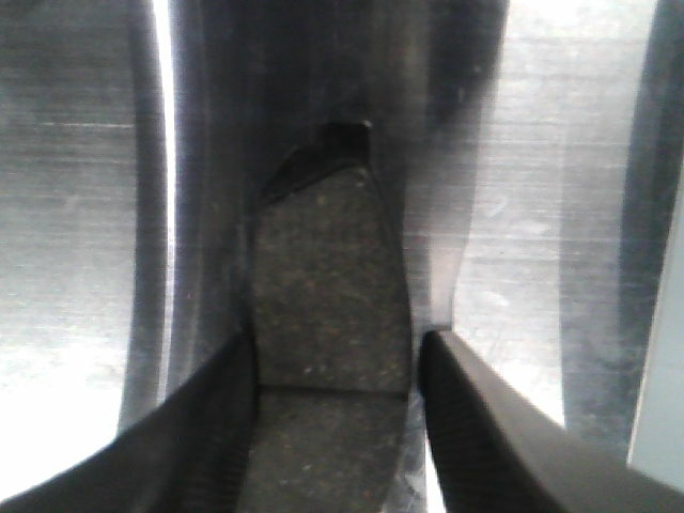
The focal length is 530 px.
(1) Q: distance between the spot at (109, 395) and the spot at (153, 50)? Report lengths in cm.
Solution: approx. 8.4 cm
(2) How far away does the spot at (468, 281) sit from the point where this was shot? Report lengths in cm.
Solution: approx. 12.2 cm
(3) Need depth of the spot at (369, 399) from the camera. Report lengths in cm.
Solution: approx. 11.6 cm
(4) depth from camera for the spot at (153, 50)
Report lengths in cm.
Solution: approx. 11.2 cm
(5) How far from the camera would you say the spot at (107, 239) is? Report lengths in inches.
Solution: approx. 4.9 in
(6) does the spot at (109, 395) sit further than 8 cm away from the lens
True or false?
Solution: true
